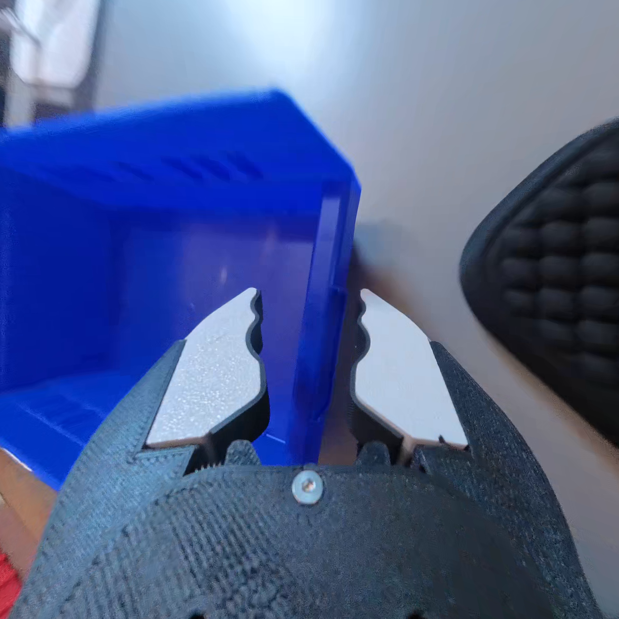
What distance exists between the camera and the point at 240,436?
2.72 inches

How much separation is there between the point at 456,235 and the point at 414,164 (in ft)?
0.176

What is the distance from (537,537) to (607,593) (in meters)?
0.185

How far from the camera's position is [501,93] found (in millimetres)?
149

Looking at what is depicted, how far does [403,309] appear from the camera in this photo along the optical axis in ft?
0.568

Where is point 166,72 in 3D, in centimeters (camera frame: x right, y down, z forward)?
(-13.6, -22.6, 24.8)

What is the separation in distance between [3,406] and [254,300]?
26.6 centimetres

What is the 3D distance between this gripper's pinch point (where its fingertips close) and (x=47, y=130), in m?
0.175

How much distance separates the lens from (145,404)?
0.069 metres

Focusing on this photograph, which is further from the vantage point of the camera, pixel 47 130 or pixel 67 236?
pixel 67 236

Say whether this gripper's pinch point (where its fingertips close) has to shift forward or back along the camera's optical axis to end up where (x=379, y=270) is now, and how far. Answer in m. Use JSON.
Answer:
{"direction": "forward", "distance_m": 0.034}

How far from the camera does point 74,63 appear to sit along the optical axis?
0.969 feet

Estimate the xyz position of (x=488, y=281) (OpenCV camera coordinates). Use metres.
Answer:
(0.095, -0.015, 0.138)

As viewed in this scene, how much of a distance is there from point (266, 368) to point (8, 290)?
0.237 m

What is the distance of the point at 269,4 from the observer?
8.02 inches

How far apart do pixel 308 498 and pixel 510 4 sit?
0.255m

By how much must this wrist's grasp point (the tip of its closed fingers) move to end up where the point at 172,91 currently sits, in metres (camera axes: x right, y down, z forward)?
(-0.129, -0.197, 0.101)

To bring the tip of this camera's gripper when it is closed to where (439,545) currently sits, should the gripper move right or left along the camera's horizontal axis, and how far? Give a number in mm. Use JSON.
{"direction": "right", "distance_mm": 22}

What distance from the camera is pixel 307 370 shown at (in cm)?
14.1

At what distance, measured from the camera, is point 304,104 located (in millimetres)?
195

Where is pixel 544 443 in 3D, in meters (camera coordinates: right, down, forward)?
(0.132, 0.075, 0.146)

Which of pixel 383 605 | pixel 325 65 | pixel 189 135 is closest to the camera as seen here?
pixel 383 605

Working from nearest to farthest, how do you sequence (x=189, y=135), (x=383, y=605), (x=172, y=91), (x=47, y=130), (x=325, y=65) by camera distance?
1. (x=383, y=605)
2. (x=189, y=135)
3. (x=47, y=130)
4. (x=325, y=65)
5. (x=172, y=91)

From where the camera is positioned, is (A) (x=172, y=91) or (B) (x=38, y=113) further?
(B) (x=38, y=113)

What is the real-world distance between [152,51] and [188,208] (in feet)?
0.548

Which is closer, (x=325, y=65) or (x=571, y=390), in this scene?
(x=571, y=390)

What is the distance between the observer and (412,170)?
168 millimetres
